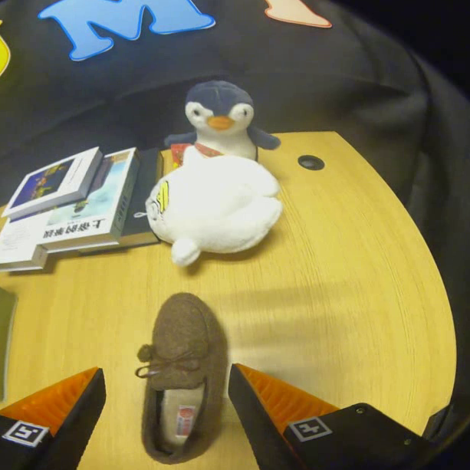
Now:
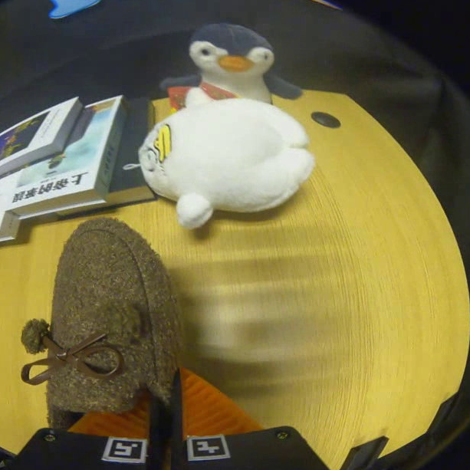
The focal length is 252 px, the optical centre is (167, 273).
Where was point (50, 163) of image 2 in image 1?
[75, 208]
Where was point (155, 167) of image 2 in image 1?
[157, 217]
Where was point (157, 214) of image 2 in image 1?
[160, 255]
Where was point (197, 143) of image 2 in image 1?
[187, 199]
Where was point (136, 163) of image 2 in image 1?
[143, 212]
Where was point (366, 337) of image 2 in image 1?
[335, 356]
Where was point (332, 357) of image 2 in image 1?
[302, 373]
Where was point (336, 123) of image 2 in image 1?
[320, 164]
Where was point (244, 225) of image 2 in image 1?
[227, 264]
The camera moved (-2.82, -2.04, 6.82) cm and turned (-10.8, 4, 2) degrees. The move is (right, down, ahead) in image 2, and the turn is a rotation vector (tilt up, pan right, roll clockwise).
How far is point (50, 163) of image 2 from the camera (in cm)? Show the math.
Match in image 1: (75, 208)
Lens distortion: too large to triangulate
Estimated depth ≈ 31.1 cm
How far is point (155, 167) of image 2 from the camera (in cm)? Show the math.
Match in image 1: (157, 217)
Lens distortion: too large to triangulate
Estimated depth ≈ 24.6 cm
